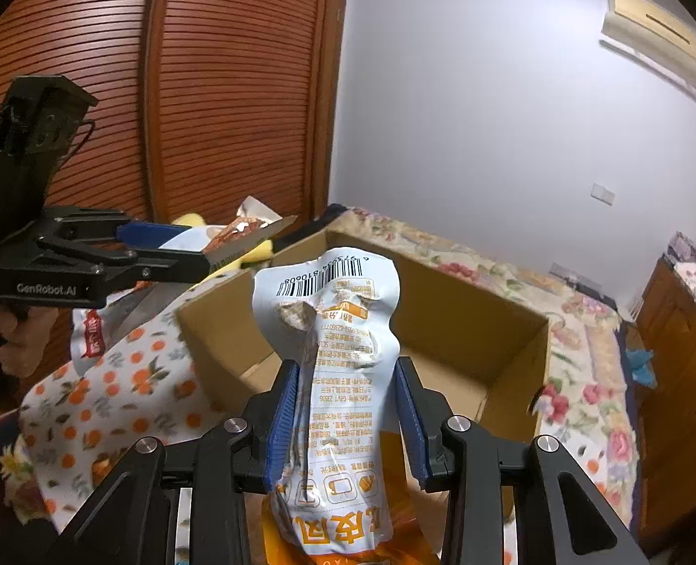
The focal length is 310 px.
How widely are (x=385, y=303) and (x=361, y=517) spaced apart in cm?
8.5

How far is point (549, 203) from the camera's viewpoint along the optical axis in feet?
5.202

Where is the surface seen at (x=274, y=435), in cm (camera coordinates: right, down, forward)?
(-2.0, 4.2, 7.5)

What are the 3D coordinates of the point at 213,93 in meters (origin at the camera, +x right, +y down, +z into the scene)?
(-0.407, -0.578, 0.730)

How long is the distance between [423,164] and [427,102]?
448 millimetres

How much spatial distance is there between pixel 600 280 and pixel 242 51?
233.4cm

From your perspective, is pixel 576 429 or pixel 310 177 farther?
pixel 310 177

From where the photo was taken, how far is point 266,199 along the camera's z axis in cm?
113.3

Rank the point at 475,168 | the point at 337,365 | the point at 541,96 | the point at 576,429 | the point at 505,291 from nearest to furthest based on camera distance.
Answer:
the point at 337,365
the point at 576,429
the point at 505,291
the point at 541,96
the point at 475,168

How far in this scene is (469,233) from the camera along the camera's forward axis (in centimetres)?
199.2

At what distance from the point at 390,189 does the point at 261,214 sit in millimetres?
2086

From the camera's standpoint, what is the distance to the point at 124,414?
10.15 inches

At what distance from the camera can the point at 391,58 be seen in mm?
1664

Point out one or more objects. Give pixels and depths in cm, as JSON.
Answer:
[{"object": "box", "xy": [517, 352], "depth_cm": 31.9}, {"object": "slatted wooden wardrobe", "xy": [229, 85], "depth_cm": 76.7}]

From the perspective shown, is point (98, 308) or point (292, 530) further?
point (98, 308)

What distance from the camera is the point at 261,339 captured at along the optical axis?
0.361m

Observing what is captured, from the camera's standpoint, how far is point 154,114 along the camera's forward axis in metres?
0.603

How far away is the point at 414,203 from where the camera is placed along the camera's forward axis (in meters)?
2.115
